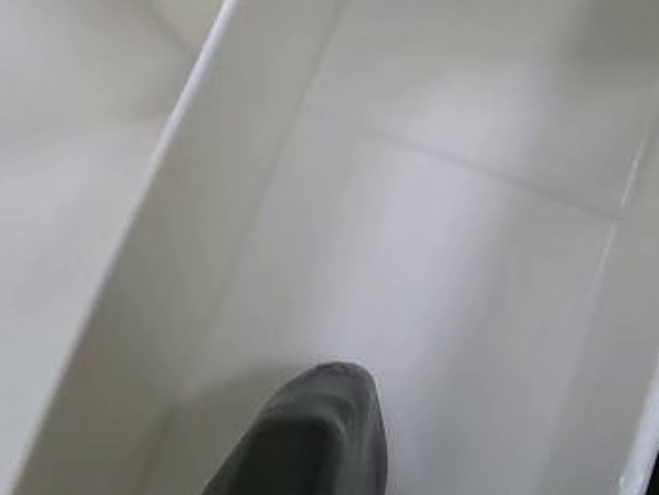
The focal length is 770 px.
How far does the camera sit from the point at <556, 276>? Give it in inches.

Approximately 4.7 inches

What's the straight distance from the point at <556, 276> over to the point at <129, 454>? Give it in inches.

Approximately 2.7 inches

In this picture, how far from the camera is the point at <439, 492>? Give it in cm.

Approximately 10.8 centimetres

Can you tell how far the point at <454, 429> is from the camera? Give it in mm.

Approximately 112 millimetres

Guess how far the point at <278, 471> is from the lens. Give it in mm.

Approximately 69 millimetres

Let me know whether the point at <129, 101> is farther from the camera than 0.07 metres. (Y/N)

Y

